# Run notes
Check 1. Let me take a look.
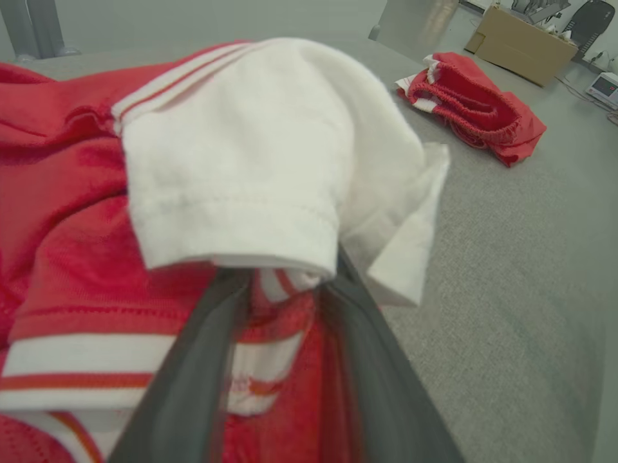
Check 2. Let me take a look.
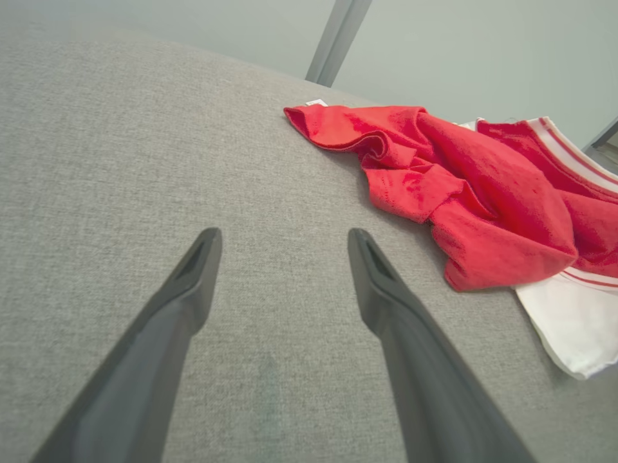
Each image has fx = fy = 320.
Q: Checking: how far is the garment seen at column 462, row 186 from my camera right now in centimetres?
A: Roughly 25.9 cm
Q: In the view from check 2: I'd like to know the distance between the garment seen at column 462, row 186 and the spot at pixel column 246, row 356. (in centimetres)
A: Roughly 21.0 cm
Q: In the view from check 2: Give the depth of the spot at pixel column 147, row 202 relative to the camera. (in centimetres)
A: Roughly 16.8 cm
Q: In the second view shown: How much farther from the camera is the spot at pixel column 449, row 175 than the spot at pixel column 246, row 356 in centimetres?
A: Roughly 11.8 cm
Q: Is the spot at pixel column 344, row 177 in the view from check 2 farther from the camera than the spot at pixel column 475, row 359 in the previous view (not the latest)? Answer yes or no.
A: Yes
